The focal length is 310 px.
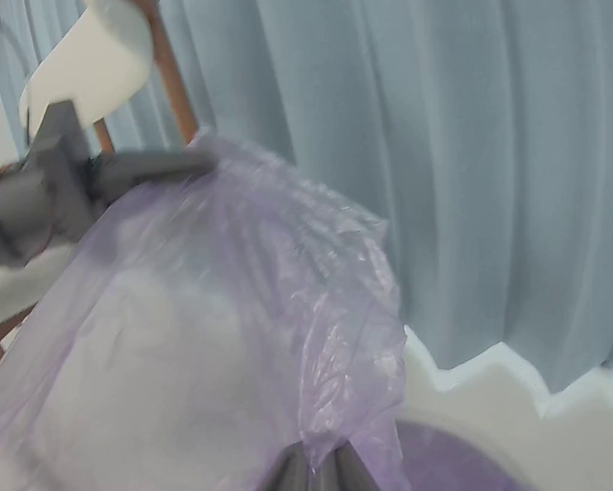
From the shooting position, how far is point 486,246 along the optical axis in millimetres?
407

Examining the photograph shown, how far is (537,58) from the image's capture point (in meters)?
0.288

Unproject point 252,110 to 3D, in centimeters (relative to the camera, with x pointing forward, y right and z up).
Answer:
(52.8, -9.4, 23.8)

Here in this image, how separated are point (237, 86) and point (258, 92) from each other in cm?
4.1

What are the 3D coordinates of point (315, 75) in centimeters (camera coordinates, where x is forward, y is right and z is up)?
(43.4, 1.2, 24.9)

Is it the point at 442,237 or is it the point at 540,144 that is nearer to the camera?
the point at 540,144

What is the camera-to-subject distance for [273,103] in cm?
51.4

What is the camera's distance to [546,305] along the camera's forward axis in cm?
38.5

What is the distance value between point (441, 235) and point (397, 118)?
0.187 m

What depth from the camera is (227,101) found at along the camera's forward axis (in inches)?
20.87

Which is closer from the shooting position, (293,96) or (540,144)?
(540,144)

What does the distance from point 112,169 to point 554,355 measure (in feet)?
1.906

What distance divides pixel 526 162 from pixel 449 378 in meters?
0.408

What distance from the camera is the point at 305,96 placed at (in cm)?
44.3

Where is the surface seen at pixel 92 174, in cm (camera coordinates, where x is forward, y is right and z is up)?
(16.1, -12.4, 4.4)

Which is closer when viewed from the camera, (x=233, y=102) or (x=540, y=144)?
(x=540, y=144)

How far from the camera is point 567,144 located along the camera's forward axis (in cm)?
29.0

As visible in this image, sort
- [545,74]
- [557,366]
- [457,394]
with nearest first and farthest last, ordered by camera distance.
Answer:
[545,74] < [557,366] < [457,394]

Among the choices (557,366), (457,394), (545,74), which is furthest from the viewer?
(457,394)

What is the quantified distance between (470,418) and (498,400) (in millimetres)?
67

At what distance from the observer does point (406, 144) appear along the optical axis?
44.7 cm

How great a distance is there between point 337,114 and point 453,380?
517mm

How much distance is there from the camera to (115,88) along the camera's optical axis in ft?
1.378
